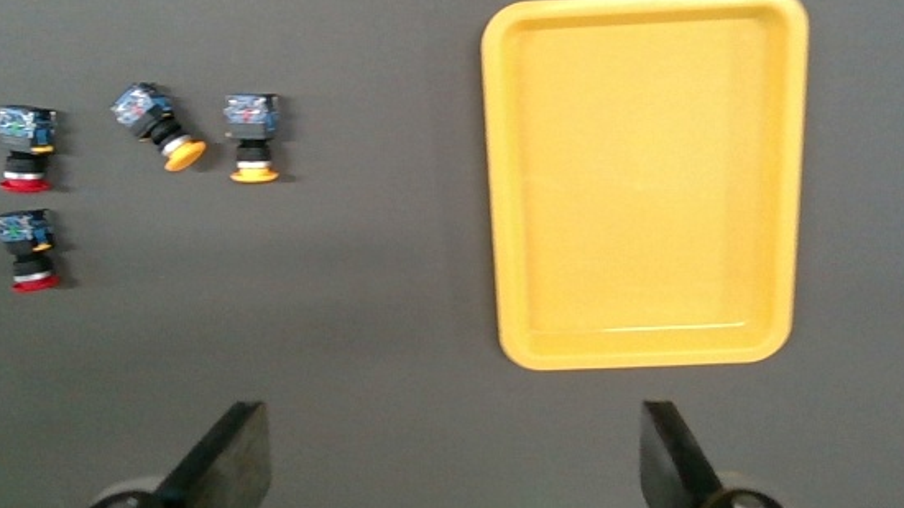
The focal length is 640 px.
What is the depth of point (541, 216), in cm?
59.0
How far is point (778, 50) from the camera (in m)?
0.53
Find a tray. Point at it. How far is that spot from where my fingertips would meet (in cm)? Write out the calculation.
Where the fingertips would meet: at (442, 431), depth ≈ 16.4 cm
Tray: at (643, 176), depth ≈ 57.7 cm
Ahead = object depth − fingertip depth = 57.7 − 16.4 = 41.3 cm
Right of the fingertips ≈ 15.5 cm
Down from the fingertips ≈ -8.1 cm
Straight-line distance = √(ahead² + right² + down²) = √(41.3² + 15.5² + (-8.1)²) = 44.9 cm
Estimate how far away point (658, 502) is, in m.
0.13
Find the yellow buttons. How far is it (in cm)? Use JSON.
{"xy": [160, 125], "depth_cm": 56.5}
